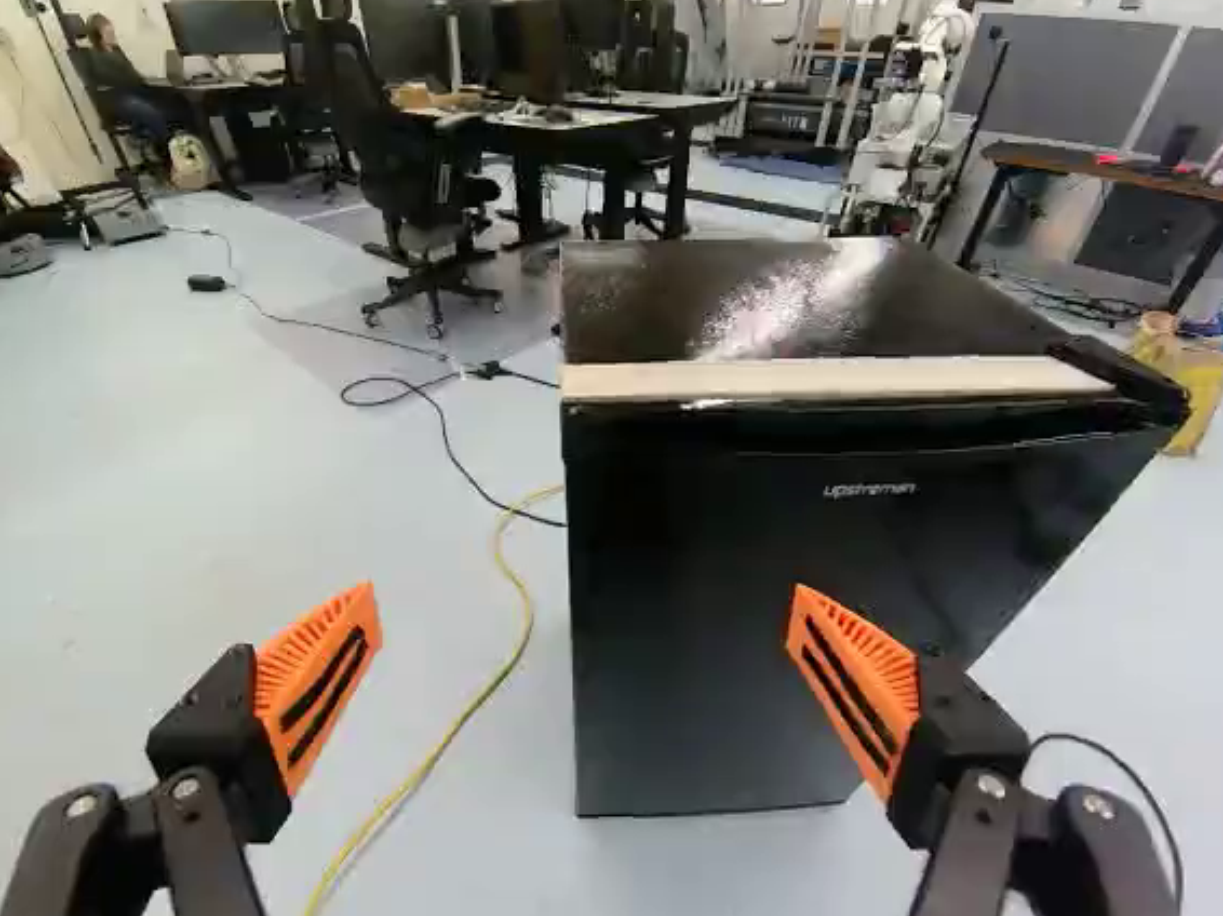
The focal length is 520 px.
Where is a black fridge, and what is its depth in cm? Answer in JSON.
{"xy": [839, 418], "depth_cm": 36.7}
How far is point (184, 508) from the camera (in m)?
1.44
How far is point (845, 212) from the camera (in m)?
2.78
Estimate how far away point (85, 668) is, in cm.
106.3
